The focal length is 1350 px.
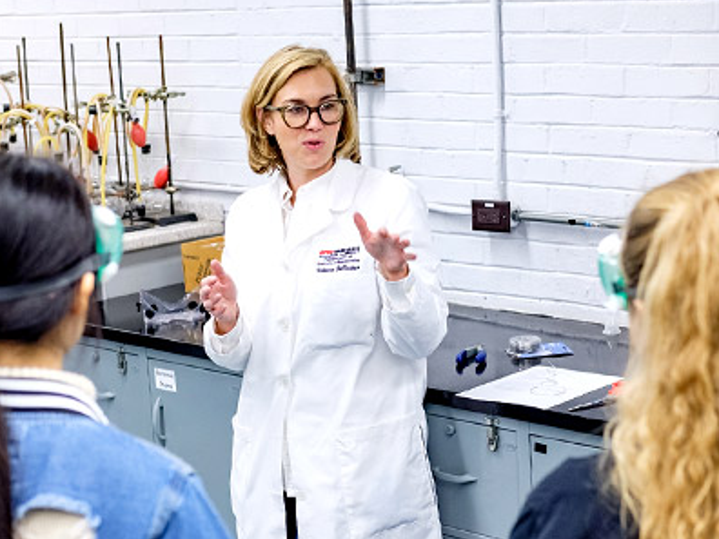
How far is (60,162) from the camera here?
4.48 ft

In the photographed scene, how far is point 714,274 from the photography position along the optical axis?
120 centimetres

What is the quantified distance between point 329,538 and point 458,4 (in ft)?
4.97

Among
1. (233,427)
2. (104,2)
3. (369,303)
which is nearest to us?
(369,303)

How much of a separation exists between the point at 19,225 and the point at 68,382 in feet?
0.52

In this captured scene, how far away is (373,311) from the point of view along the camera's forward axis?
106 inches

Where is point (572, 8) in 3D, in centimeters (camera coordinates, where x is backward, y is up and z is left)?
(-332, 64, -52)

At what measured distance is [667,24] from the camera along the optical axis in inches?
124

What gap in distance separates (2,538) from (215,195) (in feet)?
10.2

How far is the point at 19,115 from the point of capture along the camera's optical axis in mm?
4080

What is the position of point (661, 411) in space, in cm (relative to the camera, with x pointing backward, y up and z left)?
(-123, -13, -28)

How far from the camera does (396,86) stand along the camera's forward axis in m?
3.73

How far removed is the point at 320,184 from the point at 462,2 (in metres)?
0.97

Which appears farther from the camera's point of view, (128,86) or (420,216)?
(128,86)

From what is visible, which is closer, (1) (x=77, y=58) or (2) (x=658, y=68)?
(2) (x=658, y=68)

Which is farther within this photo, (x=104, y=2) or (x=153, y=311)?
(x=104, y=2)

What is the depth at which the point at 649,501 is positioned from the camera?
1216mm

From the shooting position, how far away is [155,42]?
437 centimetres

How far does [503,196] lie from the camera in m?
3.54

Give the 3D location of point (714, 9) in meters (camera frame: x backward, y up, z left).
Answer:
(-3.07, 0.59, -0.81)

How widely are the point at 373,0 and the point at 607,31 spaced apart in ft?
2.46

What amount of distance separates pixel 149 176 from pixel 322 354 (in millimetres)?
1924

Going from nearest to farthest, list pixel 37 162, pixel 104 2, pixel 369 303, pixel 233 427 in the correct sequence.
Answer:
1. pixel 37 162
2. pixel 369 303
3. pixel 233 427
4. pixel 104 2
